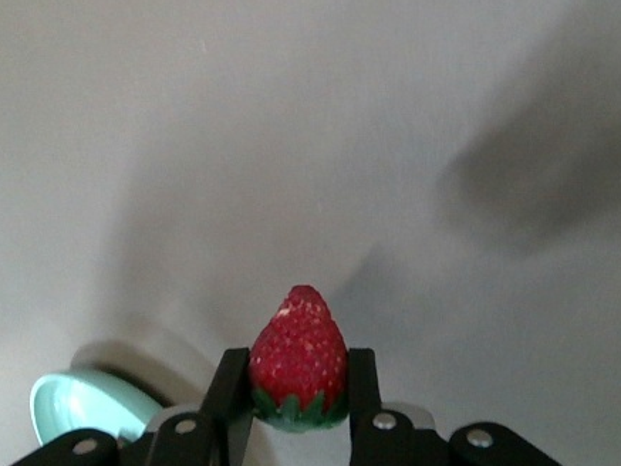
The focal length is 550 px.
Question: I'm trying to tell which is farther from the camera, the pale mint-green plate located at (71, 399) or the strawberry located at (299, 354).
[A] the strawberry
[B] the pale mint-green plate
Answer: [B]

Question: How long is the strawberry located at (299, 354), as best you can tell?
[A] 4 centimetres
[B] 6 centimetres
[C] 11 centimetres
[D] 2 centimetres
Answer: [A]

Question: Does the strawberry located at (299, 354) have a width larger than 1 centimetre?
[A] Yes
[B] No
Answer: [A]

